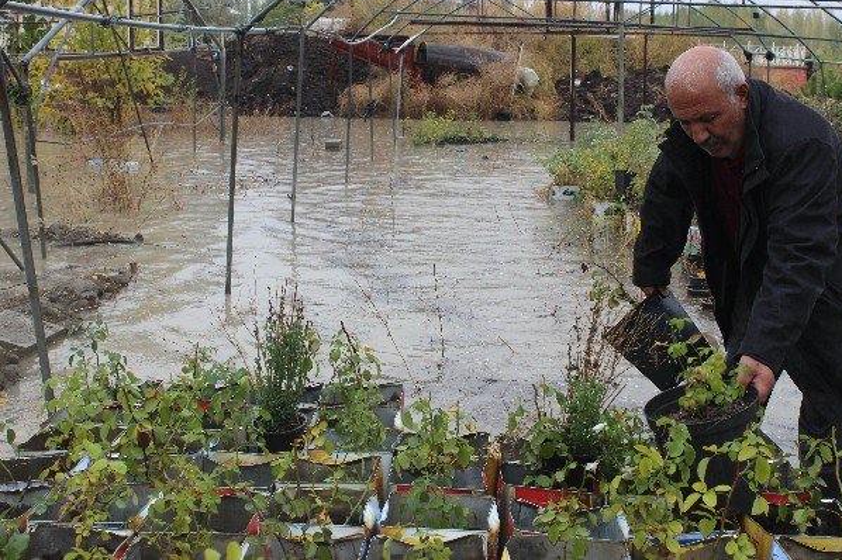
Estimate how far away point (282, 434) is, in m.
4.04
